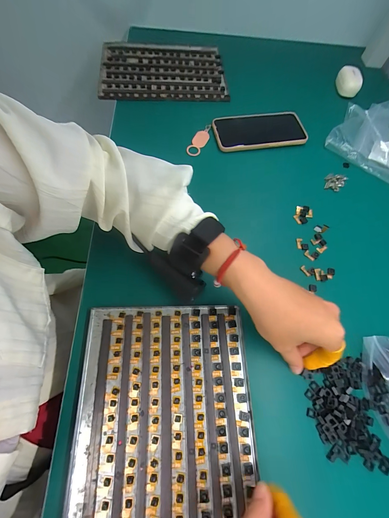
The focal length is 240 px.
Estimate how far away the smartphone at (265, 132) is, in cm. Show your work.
Edges: (214, 135), (303, 128)
True span across the view ≈ 16.0 cm
Span in pixels = √((303 − 214)² + (135 − 128)²) = 89 px
Depth = focal length × true span ÷ span in pixels = 240 × 16.0 ÷ 89 = 43.1 cm
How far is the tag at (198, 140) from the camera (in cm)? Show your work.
Edges: (210, 124), (189, 155)
True span across the view ≈ 6.6 cm
Span in pixels = √((210 − 189)² + (155 − 124)²) = 37 px
Depth = focal length × true span ÷ span in pixels = 240 × 6.6 ÷ 37 = 42.8 cm
